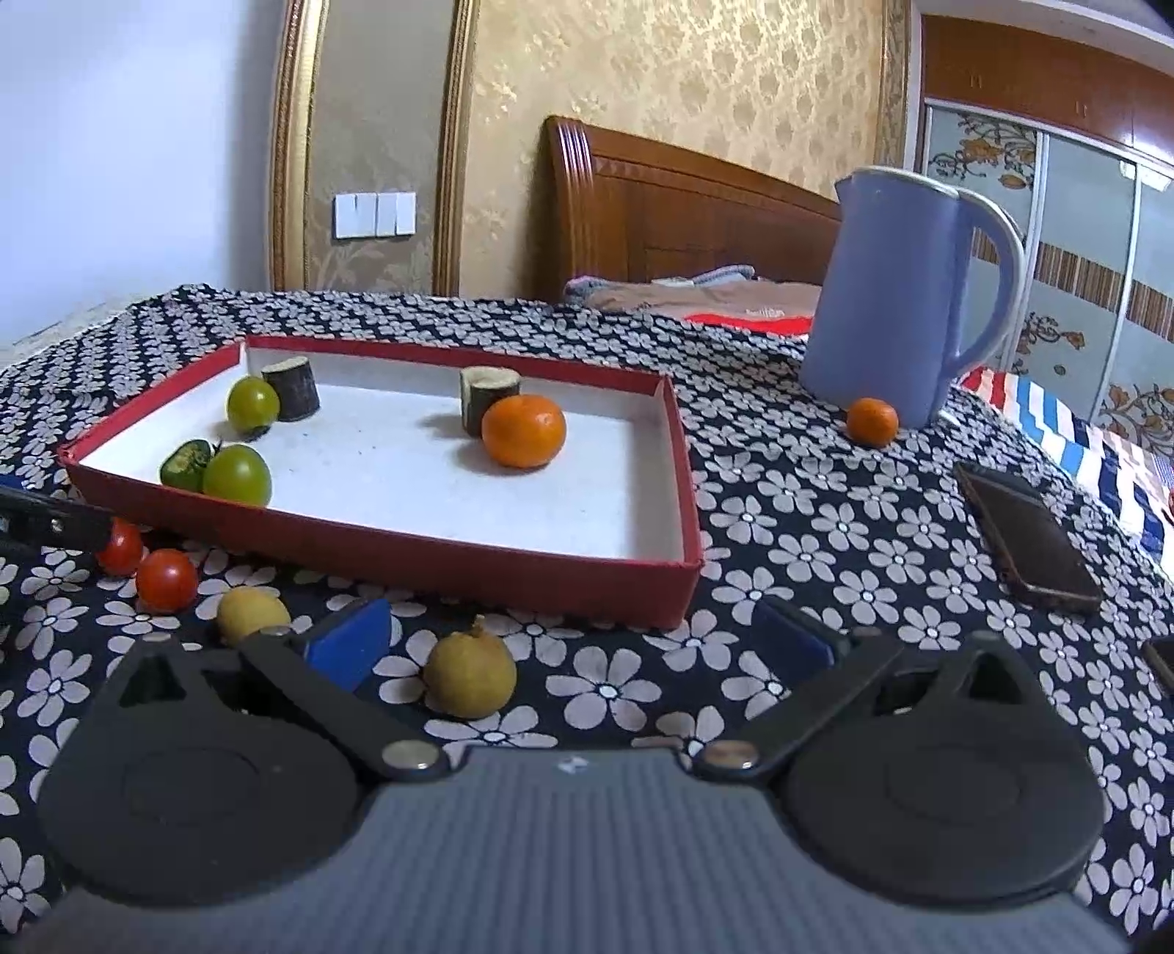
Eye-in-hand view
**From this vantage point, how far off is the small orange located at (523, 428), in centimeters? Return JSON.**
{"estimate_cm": 27.9}

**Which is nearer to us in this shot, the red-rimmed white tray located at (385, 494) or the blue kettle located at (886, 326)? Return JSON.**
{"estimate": "red-rimmed white tray"}

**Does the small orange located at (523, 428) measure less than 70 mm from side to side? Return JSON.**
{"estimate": true}

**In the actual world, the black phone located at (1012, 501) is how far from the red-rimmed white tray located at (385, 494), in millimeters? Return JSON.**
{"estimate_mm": 414}

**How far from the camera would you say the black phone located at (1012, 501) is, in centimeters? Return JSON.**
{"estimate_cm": 30.0}

